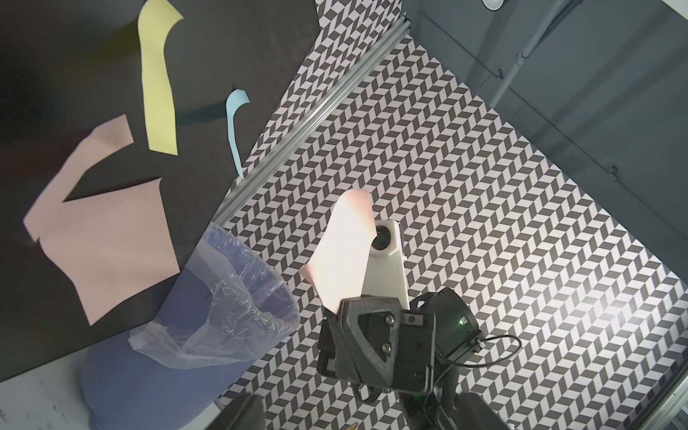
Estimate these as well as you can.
[request] Tell me which of point (418,70) and point (18,114) is more distant from the lens.
1: point (18,114)
2: point (418,70)
[reply] 2: point (418,70)
[request] Is point (293,367) out past 100 cm from the camera?
1: No
2: Yes
[reply] 1: No
[request] Find the depth of point (192,125).
1: 21.8 cm
2: 43.2 cm
[reply] 1: 21.8 cm
[request] Please report the distance between the lens and point (266,323).
1: 149.9 cm
2: 41.3 cm
3: 97.6 cm
4: 63.5 cm
[reply] 2: 41.3 cm
[request] From the camera, how far is point (29,311)?
1: 17.4 cm
2: 28.5 cm
[reply] 1: 17.4 cm
[request] Determine the distance from point (29,311) to point (192,125).
1: 8.6 cm
2: 14.9 cm
[reply] 2: 14.9 cm
[request] depth of point (42,231)
1: 9.9 cm
2: 15.6 cm
3: 6.3 cm
4: 4.0 cm
[reply] 2: 15.6 cm
